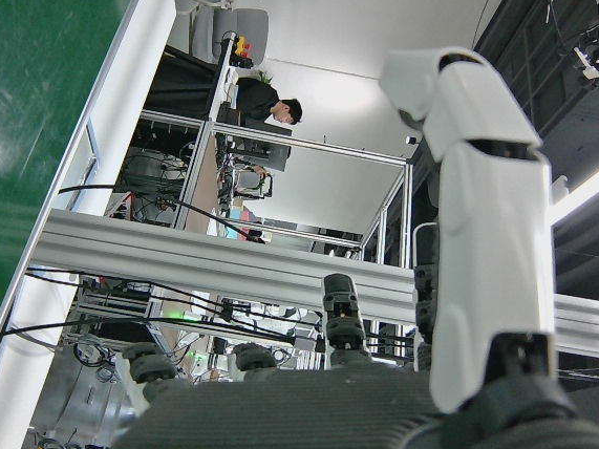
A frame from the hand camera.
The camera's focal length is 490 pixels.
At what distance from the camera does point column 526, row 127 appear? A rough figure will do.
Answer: Roughly 0.10 meters.
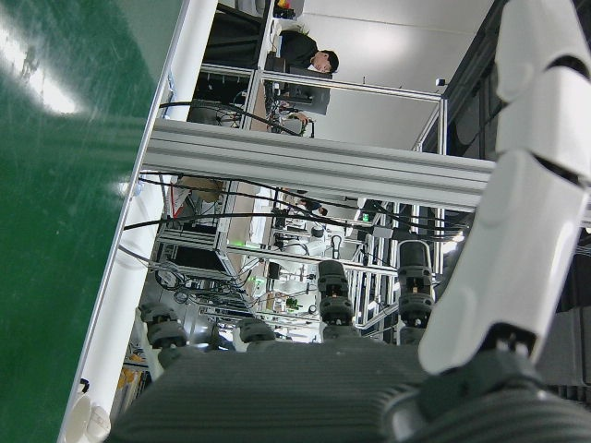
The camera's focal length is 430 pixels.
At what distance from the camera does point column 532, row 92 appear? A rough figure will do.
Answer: Roughly 0.09 meters.
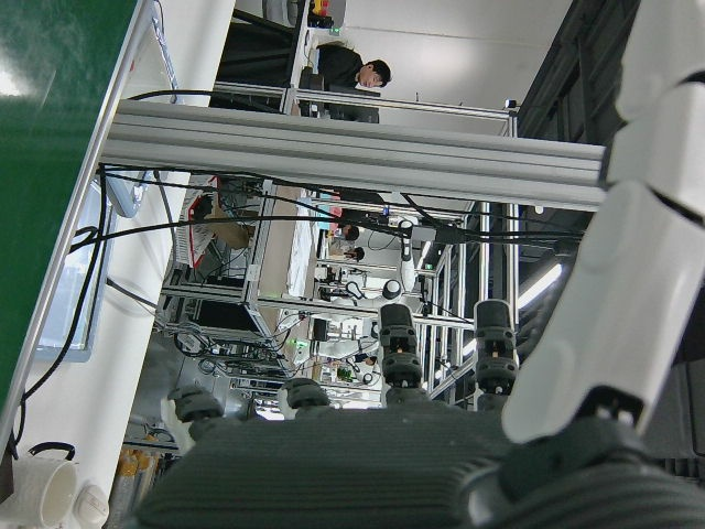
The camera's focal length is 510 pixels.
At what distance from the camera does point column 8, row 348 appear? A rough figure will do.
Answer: Roughly 0.27 meters.
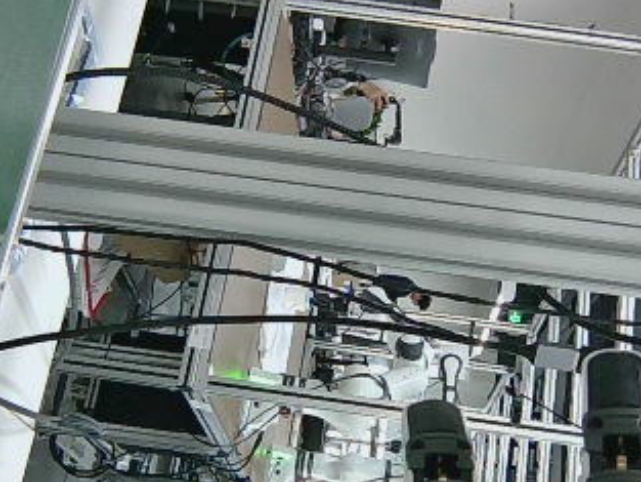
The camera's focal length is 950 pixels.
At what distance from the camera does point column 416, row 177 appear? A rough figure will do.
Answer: Roughly 0.53 meters.
